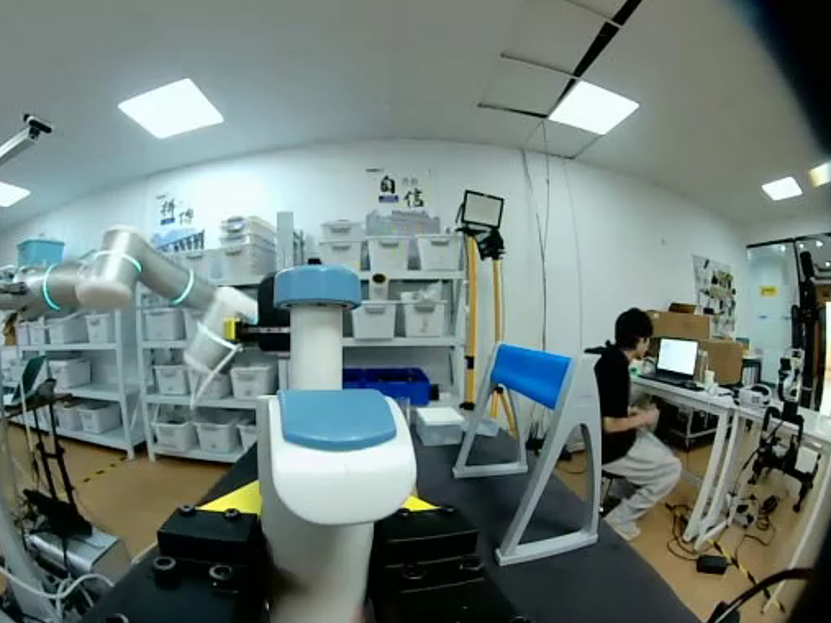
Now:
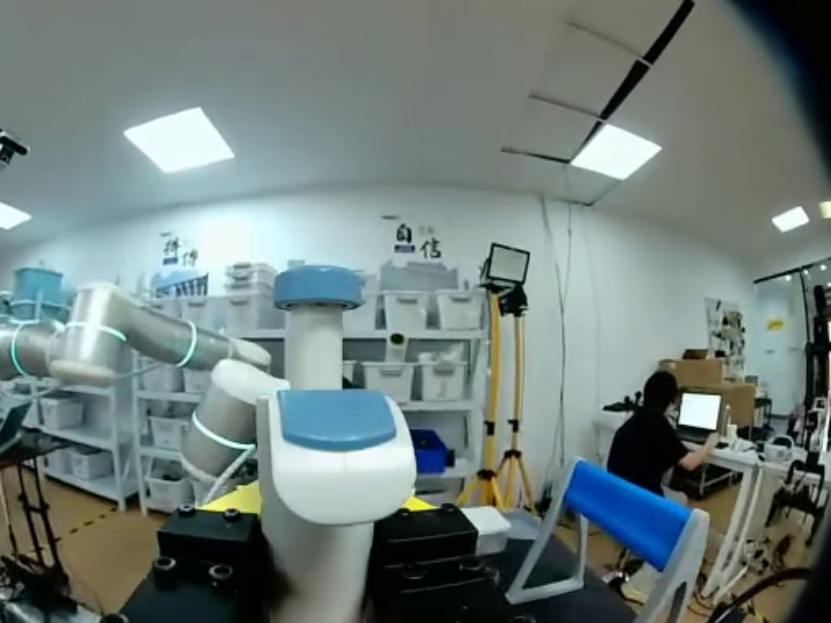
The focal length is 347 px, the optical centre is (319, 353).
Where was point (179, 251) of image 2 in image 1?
[175, 211]
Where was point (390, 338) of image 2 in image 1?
[373, 278]
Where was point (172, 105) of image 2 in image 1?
[163, 79]
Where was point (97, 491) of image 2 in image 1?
[107, 443]
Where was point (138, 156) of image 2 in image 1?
[133, 126]
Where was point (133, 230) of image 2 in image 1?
[130, 195]
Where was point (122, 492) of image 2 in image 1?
[130, 441]
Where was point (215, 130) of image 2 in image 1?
[204, 97]
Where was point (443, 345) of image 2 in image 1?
[423, 284]
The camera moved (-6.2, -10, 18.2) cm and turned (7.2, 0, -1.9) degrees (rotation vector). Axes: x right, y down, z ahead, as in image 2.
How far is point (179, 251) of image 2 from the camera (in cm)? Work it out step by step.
Same point in image 1: (175, 211)
Lens distortion: too large to triangulate
Depth ≈ 279.9 cm
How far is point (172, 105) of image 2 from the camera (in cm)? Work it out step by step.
Same point in image 1: (163, 79)
Lens distortion: too large to triangulate
Depth ≈ 152.2 cm
